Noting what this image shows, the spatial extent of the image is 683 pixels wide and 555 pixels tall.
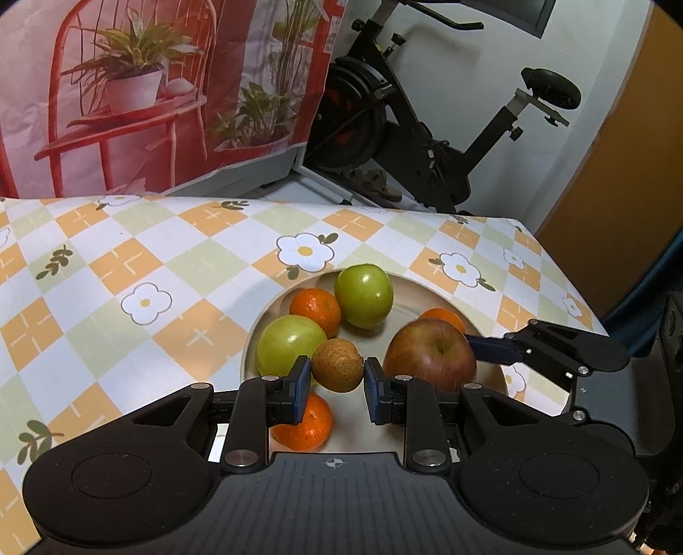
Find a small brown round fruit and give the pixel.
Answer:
(337,370)

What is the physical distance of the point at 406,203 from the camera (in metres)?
1.321

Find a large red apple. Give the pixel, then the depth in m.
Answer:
[429, 358], 0.177 m

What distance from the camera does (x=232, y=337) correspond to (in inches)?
8.92

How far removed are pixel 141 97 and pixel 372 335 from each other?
2.309 ft

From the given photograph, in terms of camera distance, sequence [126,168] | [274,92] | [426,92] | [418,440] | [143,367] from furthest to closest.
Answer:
[426,92] → [274,92] → [126,168] → [143,367] → [418,440]

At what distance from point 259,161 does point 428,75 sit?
799mm

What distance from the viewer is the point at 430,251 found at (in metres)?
0.363

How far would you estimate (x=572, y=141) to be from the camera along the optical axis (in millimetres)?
904

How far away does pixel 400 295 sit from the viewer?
274mm

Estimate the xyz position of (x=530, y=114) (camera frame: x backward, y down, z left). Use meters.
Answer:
(-0.950, -0.692, -0.772)

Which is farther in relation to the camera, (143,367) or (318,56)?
(318,56)

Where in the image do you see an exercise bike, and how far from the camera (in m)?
(427,141), 0.881 m

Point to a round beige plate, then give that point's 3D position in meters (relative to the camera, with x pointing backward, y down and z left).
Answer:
(409, 294), at (-0.274, 0.005, -0.065)

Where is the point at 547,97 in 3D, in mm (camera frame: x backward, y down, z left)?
(-682, -585, -648)

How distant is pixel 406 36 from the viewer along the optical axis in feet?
3.376

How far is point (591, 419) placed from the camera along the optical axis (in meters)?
0.118

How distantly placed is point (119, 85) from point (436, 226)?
2.233 feet

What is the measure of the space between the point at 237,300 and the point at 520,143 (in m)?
1.293

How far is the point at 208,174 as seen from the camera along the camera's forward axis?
2.835 ft

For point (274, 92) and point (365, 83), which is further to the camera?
point (365, 83)
